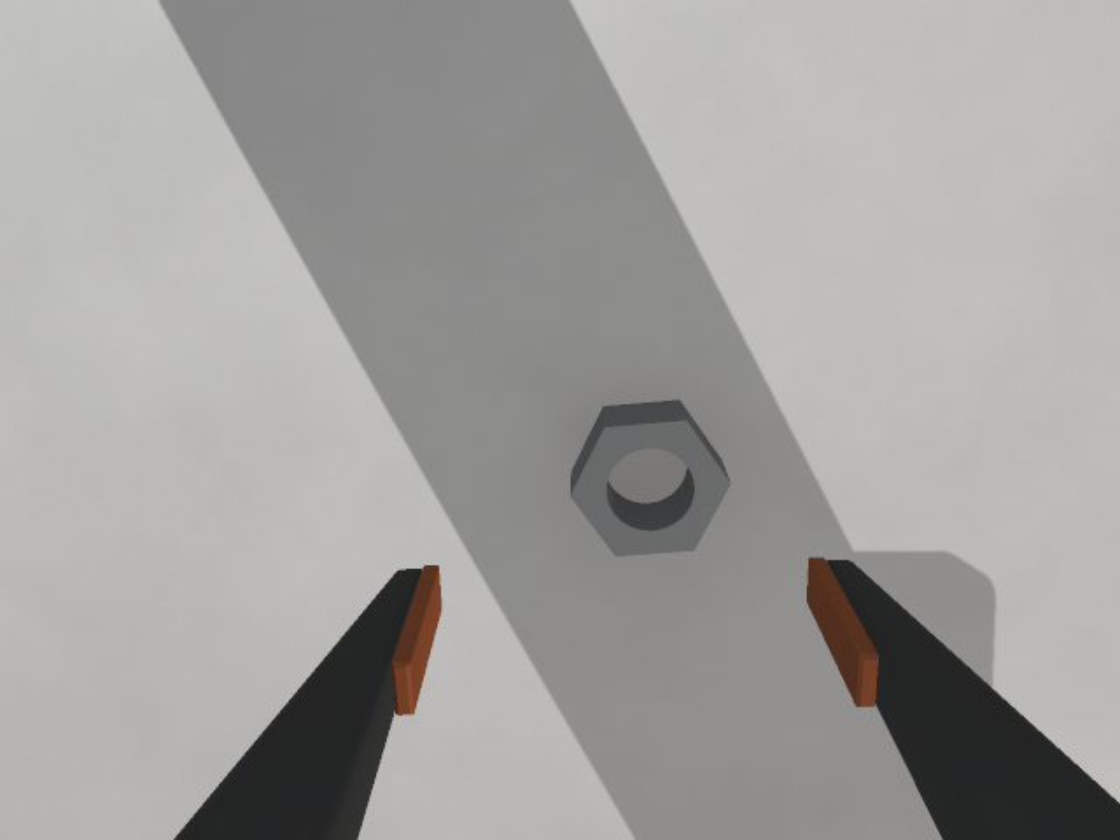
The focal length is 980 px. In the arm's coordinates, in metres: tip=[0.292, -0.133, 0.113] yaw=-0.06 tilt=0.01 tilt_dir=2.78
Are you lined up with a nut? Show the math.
Nut: at (648, 518)
Spot straight below the gripper: (605, 356)
Gap right in the image ≈ 0.012 m
Gap up in the image ≈ -0.045 m
Image right, in the arm's axes = (cos(yaw), sin(yaw)) = (cos(-0.06), sin(-0.06)) = (0.998, -0.060)
Image up, in the arm's axes = (-sin(yaw), cos(yaw)) = (0.060, 0.998)
Move = gap right × image right + gap up × image up = 0.012 × (0.998, -0.060) + (-0.045) × (0.060, 0.998) = (0.009, -0.046) m
New position = tip + move = (0.292, -0.133) + (0.009, -0.046) = (0.301, -0.179) m
Distance to move = √(0.009² + (-0.046)²) = 0.047 m
Lined up (within 0.02 m)? 0.047 ≥ 0.02, so no
